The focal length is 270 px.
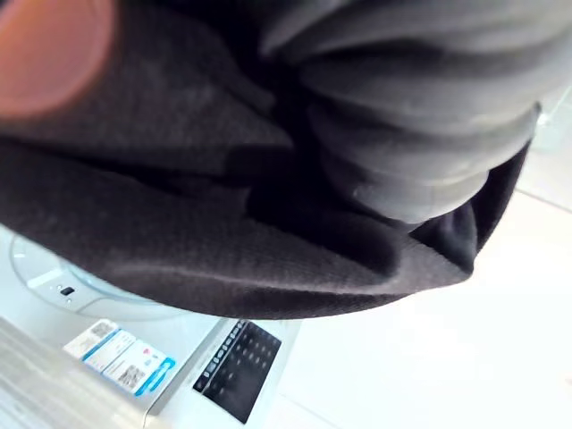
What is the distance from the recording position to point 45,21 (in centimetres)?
4.0

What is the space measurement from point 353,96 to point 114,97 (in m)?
0.04

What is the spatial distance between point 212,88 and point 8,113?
0.112ft

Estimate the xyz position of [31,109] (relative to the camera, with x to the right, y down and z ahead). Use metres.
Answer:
(-0.054, -0.024, 0.056)

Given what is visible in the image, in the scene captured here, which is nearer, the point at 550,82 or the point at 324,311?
the point at 550,82

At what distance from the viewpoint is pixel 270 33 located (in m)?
0.05

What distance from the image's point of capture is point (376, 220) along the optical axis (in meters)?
0.07

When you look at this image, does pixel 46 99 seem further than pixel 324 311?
No

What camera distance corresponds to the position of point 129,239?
51 mm

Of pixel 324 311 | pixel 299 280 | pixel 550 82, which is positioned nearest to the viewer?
pixel 550 82

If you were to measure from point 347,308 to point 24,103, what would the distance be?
0.09 m

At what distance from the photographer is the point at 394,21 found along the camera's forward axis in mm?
49

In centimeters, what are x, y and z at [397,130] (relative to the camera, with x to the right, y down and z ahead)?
(1.9, -1.7, 5.1)

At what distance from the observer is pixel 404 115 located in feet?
0.16

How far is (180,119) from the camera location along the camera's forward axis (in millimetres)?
55

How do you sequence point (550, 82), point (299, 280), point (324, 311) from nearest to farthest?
1. point (550, 82)
2. point (299, 280)
3. point (324, 311)

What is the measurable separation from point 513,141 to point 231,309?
3.03 inches

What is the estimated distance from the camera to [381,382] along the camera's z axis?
0.87m

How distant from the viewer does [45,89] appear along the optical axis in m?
0.06

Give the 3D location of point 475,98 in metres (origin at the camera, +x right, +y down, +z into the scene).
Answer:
(0.029, -0.020, 0.043)

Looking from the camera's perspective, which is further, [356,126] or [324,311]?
[324,311]

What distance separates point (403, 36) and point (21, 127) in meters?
0.07
